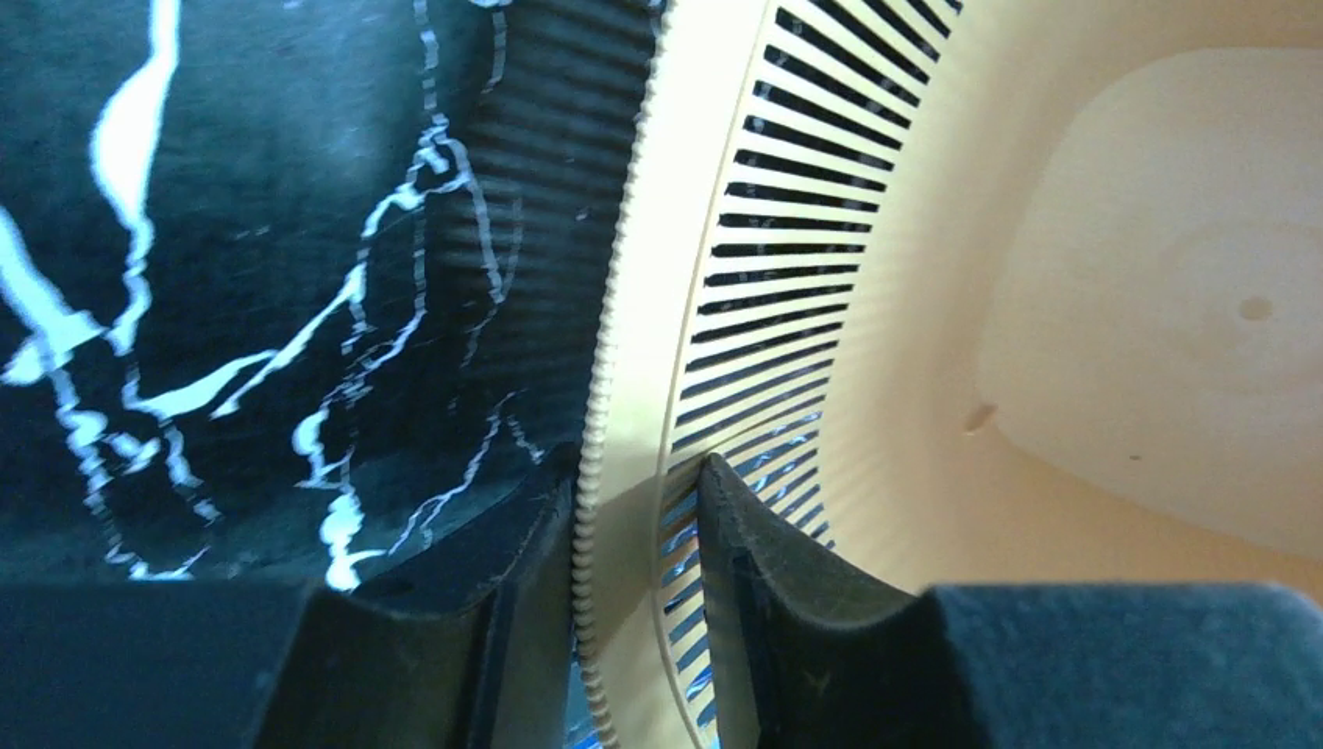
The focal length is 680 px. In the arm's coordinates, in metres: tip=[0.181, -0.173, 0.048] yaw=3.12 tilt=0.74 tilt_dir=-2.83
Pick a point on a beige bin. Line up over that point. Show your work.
Beige bin: at (966, 292)
Going straight down, the gripper lands at: (545, 384)
Error right in the image ≈ 0.118 m
Error up in the image ≈ 0.004 m
Image right, in the arm's axes = (cos(yaw), sin(yaw)) = (cos(3.12), sin(3.12)) = (-1.000, 0.022)
Image up, in the arm's axes = (-sin(yaw), cos(yaw)) = (-0.022, -1.000)
Move = error right · image right + error up · image up = 0.118 · (-1.000, 0.022) + 0.004 · (-0.022, -1.000) = (-0.118, -0.001) m
Target = tip + move = (0.181, -0.173) + (-0.118, -0.001) = (0.063, -0.174) m
Distance to move = √((-0.118)² + (-0.001)²) = 0.118 m
Lined up before moving (within 0.02 m)? 0.118 ≥ 0.02, so no
